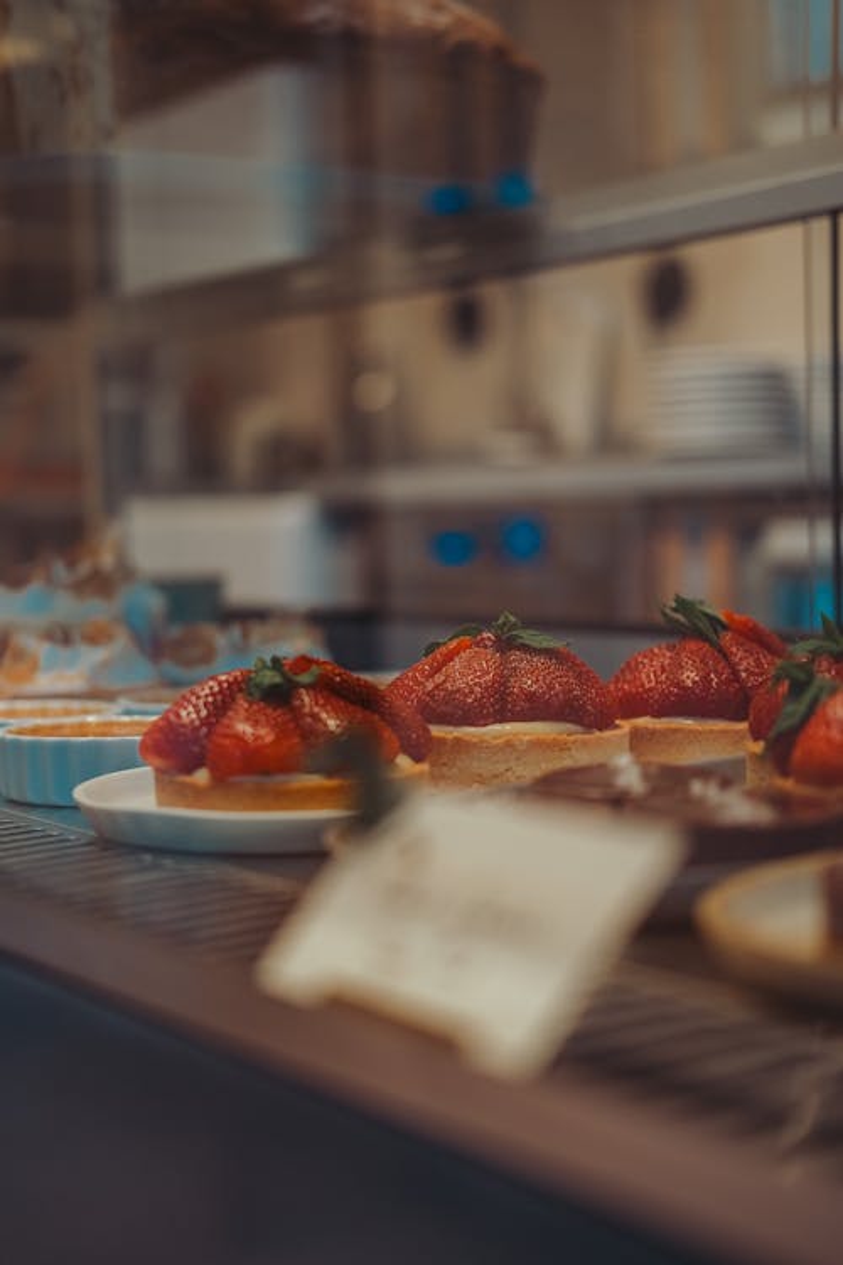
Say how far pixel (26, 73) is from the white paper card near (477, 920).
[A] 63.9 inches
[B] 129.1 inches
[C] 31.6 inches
C
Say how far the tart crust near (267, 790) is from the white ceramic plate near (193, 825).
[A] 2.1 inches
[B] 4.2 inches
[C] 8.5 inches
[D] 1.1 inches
D
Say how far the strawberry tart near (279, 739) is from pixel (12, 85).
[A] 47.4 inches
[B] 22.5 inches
B
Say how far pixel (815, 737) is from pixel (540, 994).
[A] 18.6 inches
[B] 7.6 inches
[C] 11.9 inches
B
